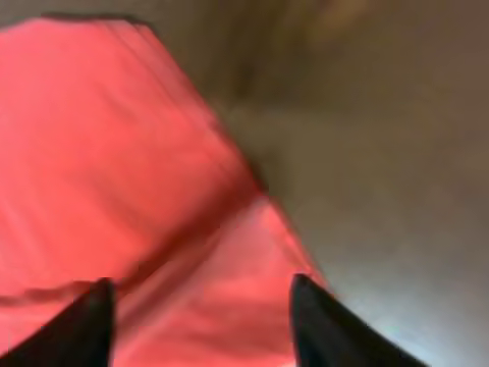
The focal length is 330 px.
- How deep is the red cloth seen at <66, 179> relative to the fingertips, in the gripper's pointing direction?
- 0.174 m more.
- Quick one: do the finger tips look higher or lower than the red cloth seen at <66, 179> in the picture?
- The finger tips are lower in the picture.
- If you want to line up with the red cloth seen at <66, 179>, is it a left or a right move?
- Left for the red cloth seen at <66, 179>.
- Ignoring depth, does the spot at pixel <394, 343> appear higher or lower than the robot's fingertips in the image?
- The spot at pixel <394, 343> is lower in the image.
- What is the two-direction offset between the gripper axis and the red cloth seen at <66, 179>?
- Move the gripper 0.111 m left and 0.039 m down.
